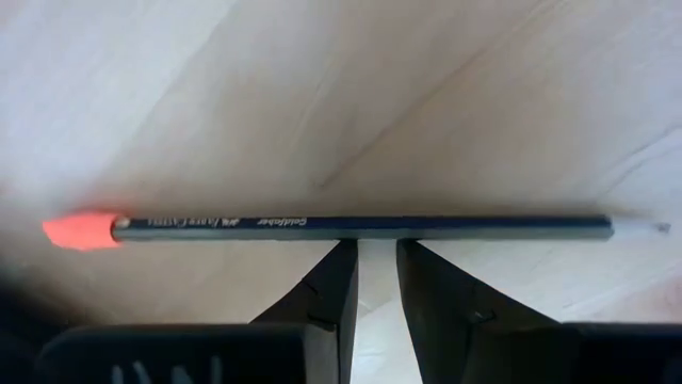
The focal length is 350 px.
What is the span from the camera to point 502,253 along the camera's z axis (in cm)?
10.6

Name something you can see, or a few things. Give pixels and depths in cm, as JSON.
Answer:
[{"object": "thin dark red-tipped pencil", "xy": [362, 225], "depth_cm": 10.1}]

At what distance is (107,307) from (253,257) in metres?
0.07

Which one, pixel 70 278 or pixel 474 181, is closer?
pixel 474 181

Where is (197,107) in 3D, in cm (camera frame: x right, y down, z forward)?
(-4.0, -2.4, 9.3)

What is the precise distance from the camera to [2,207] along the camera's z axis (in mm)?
115

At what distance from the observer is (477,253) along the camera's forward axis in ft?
0.35

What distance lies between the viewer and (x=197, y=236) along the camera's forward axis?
10.3 centimetres

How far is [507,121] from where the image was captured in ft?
0.29

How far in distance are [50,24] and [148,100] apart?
2.8cm

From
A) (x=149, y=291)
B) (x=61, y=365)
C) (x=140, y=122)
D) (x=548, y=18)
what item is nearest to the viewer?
(x=61, y=365)

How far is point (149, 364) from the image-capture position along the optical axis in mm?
35

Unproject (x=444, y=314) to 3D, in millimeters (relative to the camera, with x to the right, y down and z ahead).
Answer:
(19, 22, 64)

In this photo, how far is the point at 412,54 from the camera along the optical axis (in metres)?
0.08

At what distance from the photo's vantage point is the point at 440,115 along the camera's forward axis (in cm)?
8.9

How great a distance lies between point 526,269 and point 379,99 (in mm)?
71

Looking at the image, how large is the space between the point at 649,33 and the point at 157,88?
0.12 meters

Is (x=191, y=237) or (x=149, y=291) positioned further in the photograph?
(x=149, y=291)
